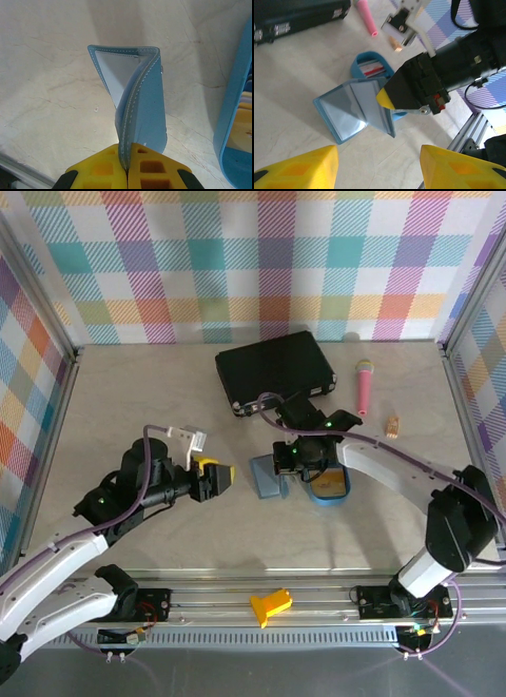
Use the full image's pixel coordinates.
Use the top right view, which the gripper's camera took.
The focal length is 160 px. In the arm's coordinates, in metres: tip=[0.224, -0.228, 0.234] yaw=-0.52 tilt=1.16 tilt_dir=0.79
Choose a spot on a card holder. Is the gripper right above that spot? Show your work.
Card holder: pixel (346, 112)
Where the gripper would land: (309, 186)
Error right in the image ≈ 0.028 m
Error up in the image ≈ 0.115 m
Image right, in the arm's axes = (cos(yaw), sin(yaw)) = (cos(-0.52), sin(-0.52)) = (0.868, -0.497)
Image up, in the arm's axes = (-sin(yaw), cos(yaw)) = (0.497, 0.868)
Move = error right × image right + error up × image up = 0.028 × (0.868, -0.497) + 0.115 × (0.497, 0.868) = (0.081, 0.086) m
New position = tip + move = (0.224, -0.228) + (0.081, 0.086) = (0.305, -0.142) m
Distance to move = √(0.081² + 0.086²) = 0.118 m
Lined up (within 0.02 m)? 0.118 ≥ 0.02, so no
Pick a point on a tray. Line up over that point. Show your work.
Tray: pixel (359, 61)
Where the gripper would land: (309, 186)
Error right in the image ≈ 0.049 m
Error up in the image ≈ 0.276 m
Image right, in the arm's axes = (cos(yaw), sin(yaw)) = (cos(-0.52), sin(-0.52)) = (0.868, -0.497)
Image up, in the arm's axes = (-sin(yaw), cos(yaw)) = (0.497, 0.868)
Move = error right × image right + error up × image up = 0.049 × (0.868, -0.497) + 0.276 × (0.497, 0.868) = (0.180, 0.215) m
New position = tip + move = (0.224, -0.228) + (0.180, 0.215) = (0.404, -0.013) m
Distance to move = √(0.180² + 0.215²) = 0.280 m
Lined up before the move (within 0.02 m)? 0.280 ≥ 0.02, so no
